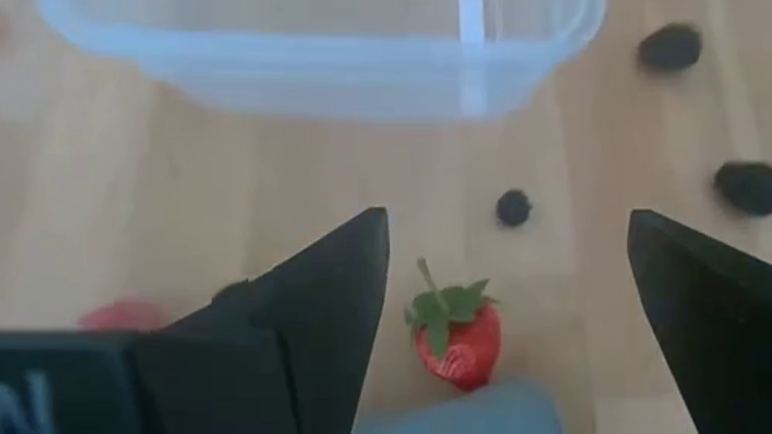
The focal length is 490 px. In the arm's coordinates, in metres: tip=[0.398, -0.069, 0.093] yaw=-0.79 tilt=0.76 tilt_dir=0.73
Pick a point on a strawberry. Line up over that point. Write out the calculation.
Strawberry: at (449, 314)
Spot straight below the gripper: (472, 292)
Offset right in the image ≈ -0.008 m
Offset up in the image ≈ -0.008 m
Image right, in the arm's axes = (cos(yaw), sin(yaw)) = (cos(-0.79), sin(-0.79)) = (0.704, -0.710)
Image up, in the arm's axes = (-sin(yaw), cos(yaw)) = (0.710, 0.704)
Move = offset right * image right + offset up * image up = -0.008 * (0.704, -0.710) + (-0.008) * (0.710, 0.704) = (-0.011, 0.000) m
Goal = tip + move = (0.398, -0.069) + (-0.011, 0.000) = (0.387, -0.069) m
Distance to move = sqrt((-0.011)^2 + 0.000^2) = 0.011 m
Lined up to begin with (within 0.02 m)? 0.011 < 0.02, so yes
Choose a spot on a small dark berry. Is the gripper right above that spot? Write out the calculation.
Small dark berry: at (751, 185)
Spot straight below the gripper: (472, 292)
Offset right in the image ≈ 0.119 m
Offset up in the image ≈ 0.046 m
Image right, in the arm's axes = (cos(yaw), sin(yaw)) = (cos(-0.79), sin(-0.79)) = (0.704, -0.710)
Image up, in the arm's axes = (-sin(yaw), cos(yaw)) = (0.710, 0.704)
Move = offset right * image right + offset up * image up = 0.119 * (0.704, -0.710) + 0.046 * (0.710, 0.704) = (0.116, -0.052) m
Goal = tip + move = (0.398, -0.069) + (0.116, -0.052) = (0.514, -0.121) m
Distance to move = sqrt(0.116^2 + (-0.052)^2) = 0.127 m
Lined up (within 0.02 m)? 0.127 >= 0.02, so no
